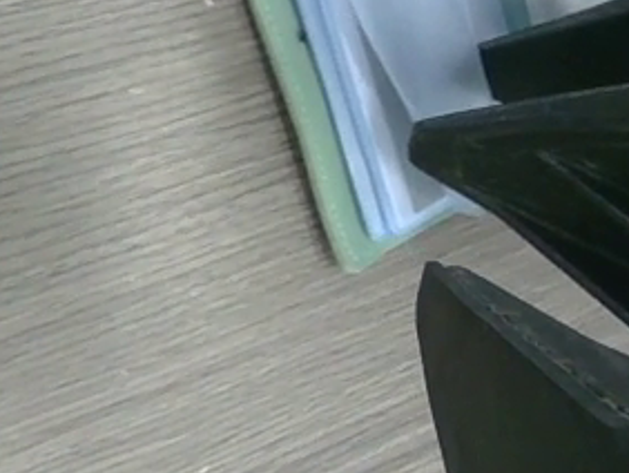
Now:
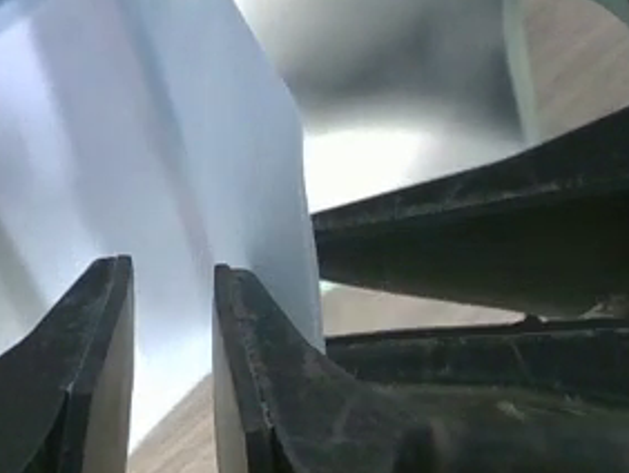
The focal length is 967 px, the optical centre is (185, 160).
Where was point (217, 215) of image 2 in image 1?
hidden
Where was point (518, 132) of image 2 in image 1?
out of view
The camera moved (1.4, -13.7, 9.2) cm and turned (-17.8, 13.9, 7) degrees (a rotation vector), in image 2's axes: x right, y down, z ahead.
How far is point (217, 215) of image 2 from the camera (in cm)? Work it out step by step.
Same point in image 1: hidden, so can't triangulate
Estimated depth ≈ 18.4 cm
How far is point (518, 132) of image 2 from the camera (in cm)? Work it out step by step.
Same point in image 1: out of view, so can't triangulate
Estimated depth ≈ 21.9 cm
